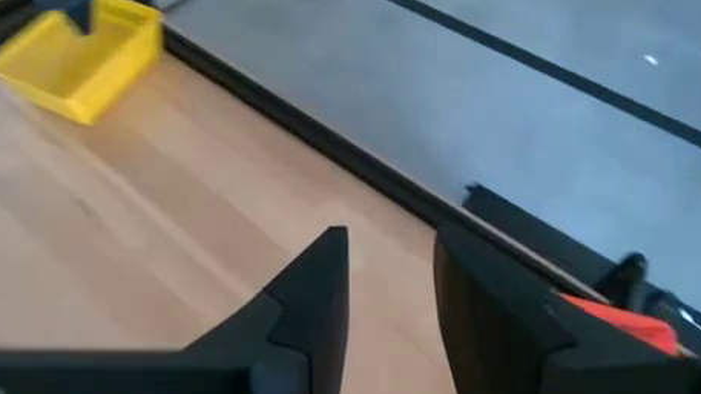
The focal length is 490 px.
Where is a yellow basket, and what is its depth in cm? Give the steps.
Position in the image: (71, 69)
Endpoints: (46, 14), (122, 90)
Apparent size = sqrt((122 - 46)^2 + (90 - 14)^2) = 107 px
True size: about 12.2 cm
Depth = focal length * true size / apparent size = 490 * 12.2 / 107 = 55.9 cm
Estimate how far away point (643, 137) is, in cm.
155.1
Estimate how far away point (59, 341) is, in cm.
39.8
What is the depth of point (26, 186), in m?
0.485
